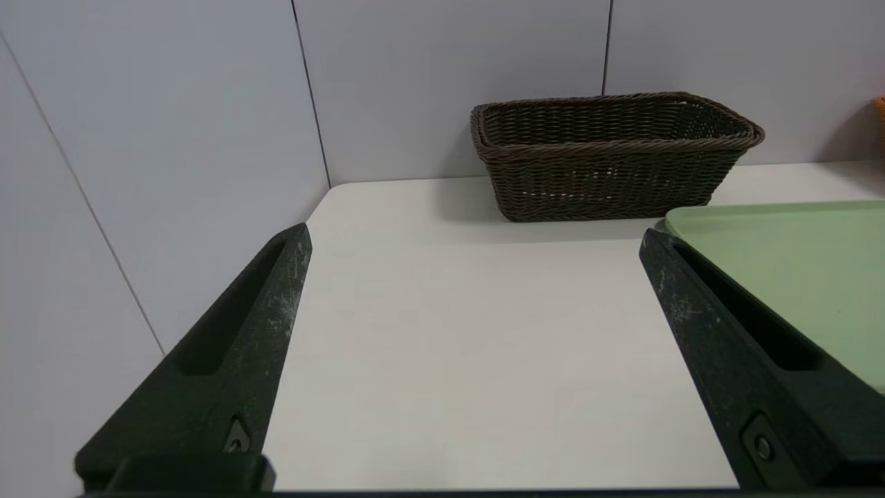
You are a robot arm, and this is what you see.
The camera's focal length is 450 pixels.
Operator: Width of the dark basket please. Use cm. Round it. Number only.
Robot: 26
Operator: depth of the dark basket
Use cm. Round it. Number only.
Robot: 46
